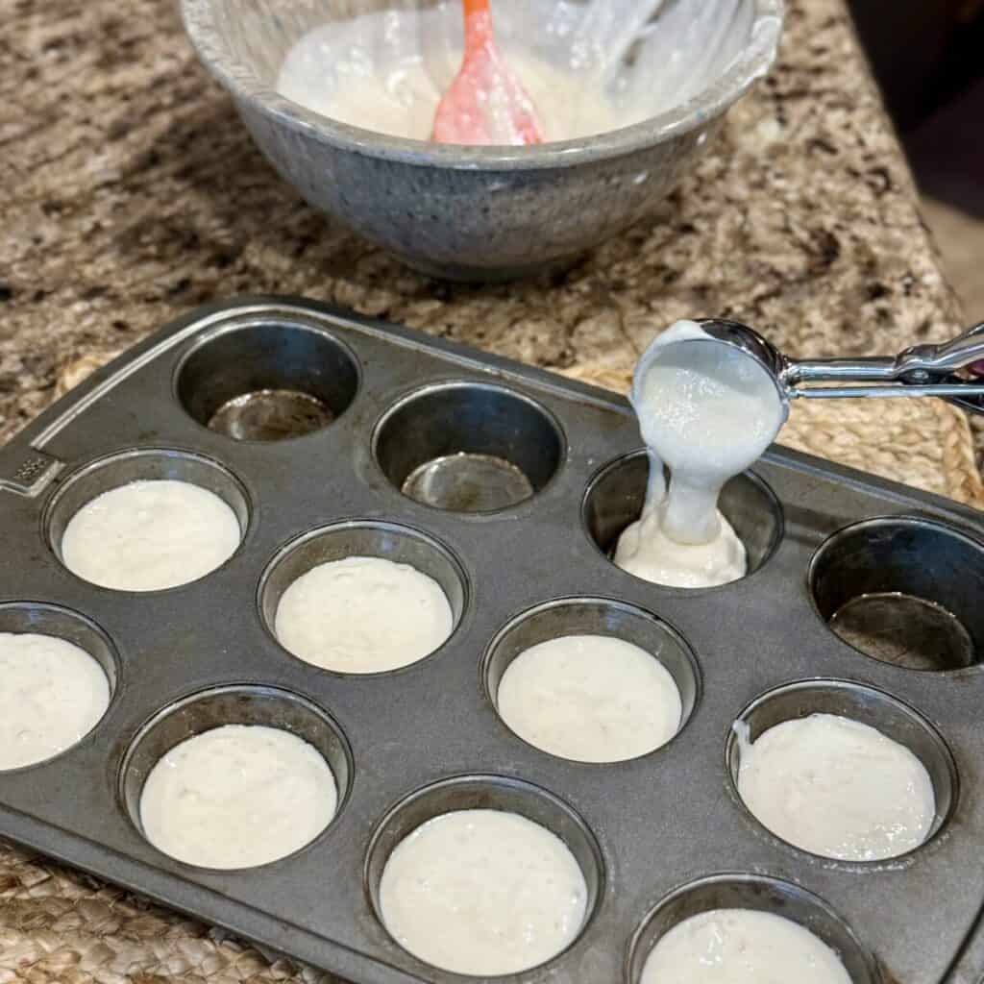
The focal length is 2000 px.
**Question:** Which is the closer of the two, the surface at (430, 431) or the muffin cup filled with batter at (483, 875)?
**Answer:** the muffin cup filled with batter at (483, 875)

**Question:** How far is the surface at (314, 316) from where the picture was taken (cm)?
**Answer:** 75.8cm

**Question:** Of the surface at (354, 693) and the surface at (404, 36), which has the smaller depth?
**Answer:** the surface at (354, 693)

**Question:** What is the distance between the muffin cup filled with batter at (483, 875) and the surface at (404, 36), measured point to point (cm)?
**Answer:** 39.4cm

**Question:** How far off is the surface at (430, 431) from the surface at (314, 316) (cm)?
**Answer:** 6.4cm

